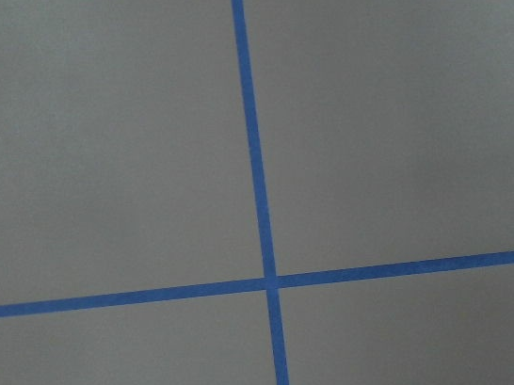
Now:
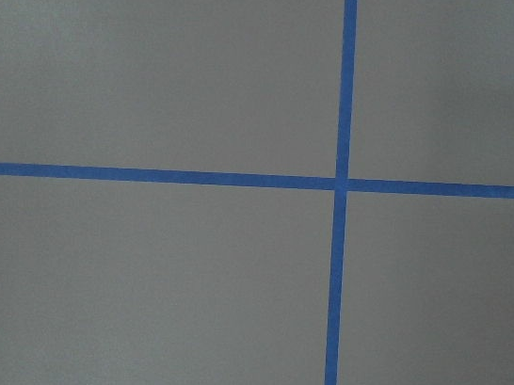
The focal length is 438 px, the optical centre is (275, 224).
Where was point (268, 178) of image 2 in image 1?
[199, 288]
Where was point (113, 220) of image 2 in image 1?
[56, 352]
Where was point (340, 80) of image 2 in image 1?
[254, 184]
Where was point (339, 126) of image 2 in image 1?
[260, 227]
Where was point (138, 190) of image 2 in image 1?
[77, 319]
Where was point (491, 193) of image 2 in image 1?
[423, 268]
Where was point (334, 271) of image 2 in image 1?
[279, 372]
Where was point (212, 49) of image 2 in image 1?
[130, 175]
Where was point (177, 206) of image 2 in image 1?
[115, 329]
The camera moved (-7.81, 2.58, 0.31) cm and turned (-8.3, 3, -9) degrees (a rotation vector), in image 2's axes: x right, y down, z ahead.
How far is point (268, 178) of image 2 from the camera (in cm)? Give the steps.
Same point in image 1: (199, 288)
Lens distortion: small
Corrected for the turn = (199, 288) rotated by (8.3, -3, 9) degrees = (172, 210)
Shift in x = 172 - 268 = -96 px
Pixels from centre = 172 - 275 = -103 px
Depth = (focal length × move right - pixels from centre × move ahead) / shift = (438 × (-7.81) - (-103) × 0.31) / (-96) = (-3420.78 - (-31.93)) / (-96) = -3388.85 / (-96) = 35.3 cm
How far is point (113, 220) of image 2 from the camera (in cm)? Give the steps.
Same point in image 1: (56, 352)
Lens distortion: small
Corrected for the turn = (56, 352) rotated by (8.3, -3, 9) degrees = (20, 251)
Shift in x = 20 - 113 = -93 px
Pixels from centre = 20 - 275 = -255 px
Depth = (focal length × move right - pixels from centre × move ahead) / shift = (438 × (-7.81) - (-255) × 0.31) / (-93) = (-3420.78 - (-79.05)) / (-93) = -3341.73 / (-93) = 35.9 cm
